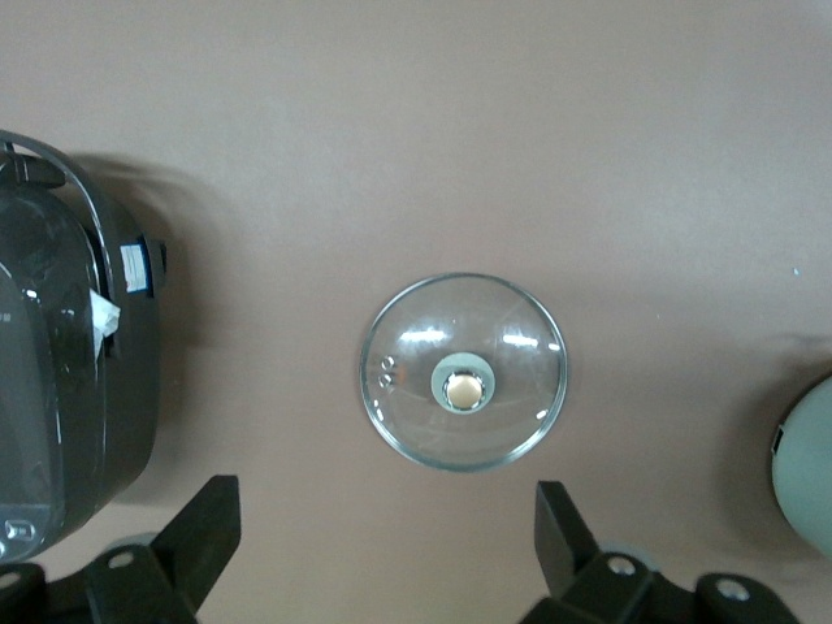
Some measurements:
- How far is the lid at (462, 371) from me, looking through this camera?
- 0.548 m.
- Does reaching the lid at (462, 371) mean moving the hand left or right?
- Right.
